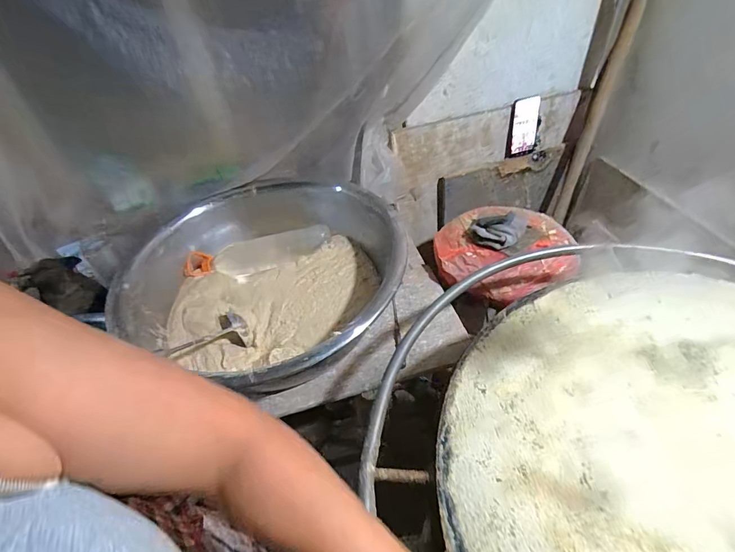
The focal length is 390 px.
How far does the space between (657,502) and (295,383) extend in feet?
1.91

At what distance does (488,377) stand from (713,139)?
0.83 m

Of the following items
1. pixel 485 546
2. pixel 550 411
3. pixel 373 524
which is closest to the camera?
pixel 373 524

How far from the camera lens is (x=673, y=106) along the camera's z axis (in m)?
0.92

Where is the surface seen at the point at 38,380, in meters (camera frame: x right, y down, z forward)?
(-0.158, 0.050, 0.184)

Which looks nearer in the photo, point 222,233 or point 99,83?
point 99,83

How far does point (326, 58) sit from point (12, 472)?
0.90 metres

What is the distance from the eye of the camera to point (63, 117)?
875 millimetres

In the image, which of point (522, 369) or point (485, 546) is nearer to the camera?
point (485, 546)

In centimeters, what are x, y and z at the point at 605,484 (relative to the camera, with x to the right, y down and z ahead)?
(25.6, 22.4, 41.4)

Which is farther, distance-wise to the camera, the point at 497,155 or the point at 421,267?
the point at 497,155

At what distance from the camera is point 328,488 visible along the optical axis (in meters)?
0.32

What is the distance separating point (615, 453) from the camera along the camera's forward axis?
1.426ft

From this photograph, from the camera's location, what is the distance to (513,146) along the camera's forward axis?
3.640ft

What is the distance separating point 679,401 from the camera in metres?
0.47

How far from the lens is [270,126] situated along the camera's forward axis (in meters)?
0.95

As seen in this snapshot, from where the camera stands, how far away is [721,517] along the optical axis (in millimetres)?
384

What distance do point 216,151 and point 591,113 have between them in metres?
1.02

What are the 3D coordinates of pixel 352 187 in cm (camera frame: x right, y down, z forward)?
(-3.9, -22.9, 100.2)

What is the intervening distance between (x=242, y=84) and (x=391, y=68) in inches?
13.21

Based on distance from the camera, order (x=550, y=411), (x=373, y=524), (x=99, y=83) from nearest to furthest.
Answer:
(x=373, y=524), (x=550, y=411), (x=99, y=83)

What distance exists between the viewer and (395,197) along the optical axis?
1110mm

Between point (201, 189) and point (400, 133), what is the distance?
55.0 cm
